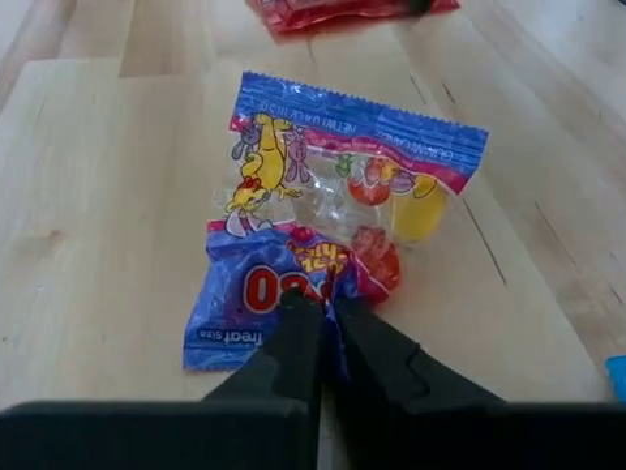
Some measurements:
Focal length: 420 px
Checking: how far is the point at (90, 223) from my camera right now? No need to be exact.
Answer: 127 mm
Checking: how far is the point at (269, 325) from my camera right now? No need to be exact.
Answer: 101 mm
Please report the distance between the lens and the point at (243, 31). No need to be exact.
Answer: 209 mm
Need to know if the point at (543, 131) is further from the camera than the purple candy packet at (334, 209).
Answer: Yes
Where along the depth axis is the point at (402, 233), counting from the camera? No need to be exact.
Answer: 109 mm
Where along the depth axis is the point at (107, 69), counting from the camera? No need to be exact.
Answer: 182 mm
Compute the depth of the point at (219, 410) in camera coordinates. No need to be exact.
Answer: 34 mm
